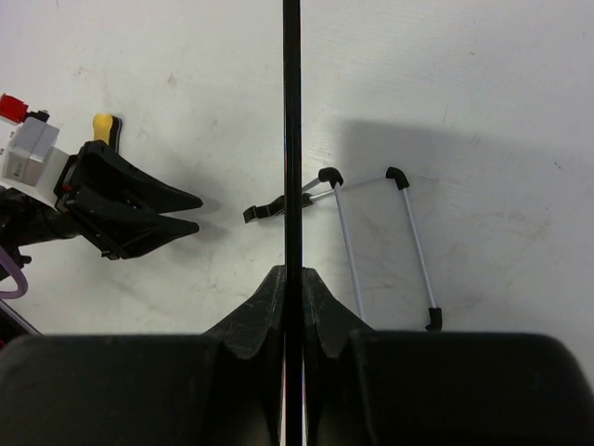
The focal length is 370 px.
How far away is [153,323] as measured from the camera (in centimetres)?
48.3

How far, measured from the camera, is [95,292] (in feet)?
1.76

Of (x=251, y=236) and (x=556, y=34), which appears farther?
(x=251, y=236)

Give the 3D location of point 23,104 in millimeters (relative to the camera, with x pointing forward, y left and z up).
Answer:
(307, 231, 100)

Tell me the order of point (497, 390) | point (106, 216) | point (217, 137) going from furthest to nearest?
point (217, 137)
point (106, 216)
point (497, 390)

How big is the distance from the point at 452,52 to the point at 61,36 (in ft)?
1.95

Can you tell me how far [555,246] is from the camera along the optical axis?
0.973 feet

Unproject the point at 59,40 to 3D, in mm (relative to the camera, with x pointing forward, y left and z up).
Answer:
(585, 381, 294)

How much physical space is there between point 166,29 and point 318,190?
31.5 cm

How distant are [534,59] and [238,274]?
0.36 m

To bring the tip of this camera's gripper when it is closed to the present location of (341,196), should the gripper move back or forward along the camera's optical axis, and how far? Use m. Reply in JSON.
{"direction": "forward", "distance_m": 0.228}

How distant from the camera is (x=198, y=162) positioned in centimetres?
45.7

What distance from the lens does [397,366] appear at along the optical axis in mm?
32

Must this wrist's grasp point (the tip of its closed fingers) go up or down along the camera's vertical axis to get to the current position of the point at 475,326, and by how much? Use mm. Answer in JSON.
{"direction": "down", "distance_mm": 74}

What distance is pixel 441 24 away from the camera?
1.111 feet

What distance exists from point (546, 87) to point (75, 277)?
635 mm

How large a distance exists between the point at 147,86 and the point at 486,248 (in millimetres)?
463

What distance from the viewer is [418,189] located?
344 millimetres

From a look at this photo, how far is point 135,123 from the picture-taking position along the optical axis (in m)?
0.51

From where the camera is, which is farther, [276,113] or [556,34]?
[276,113]

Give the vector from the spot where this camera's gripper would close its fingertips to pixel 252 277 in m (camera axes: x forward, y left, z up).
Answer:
(0.269, 0.045, -0.045)

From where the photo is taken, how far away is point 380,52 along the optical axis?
36.3cm

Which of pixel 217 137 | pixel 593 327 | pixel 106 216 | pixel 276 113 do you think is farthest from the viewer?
pixel 217 137

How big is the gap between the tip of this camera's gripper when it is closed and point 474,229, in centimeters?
23.8

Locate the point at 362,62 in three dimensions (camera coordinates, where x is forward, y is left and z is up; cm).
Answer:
(37.0, -6.9, 16.2)

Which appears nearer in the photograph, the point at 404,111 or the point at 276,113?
the point at 404,111

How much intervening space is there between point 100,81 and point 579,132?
0.59 m
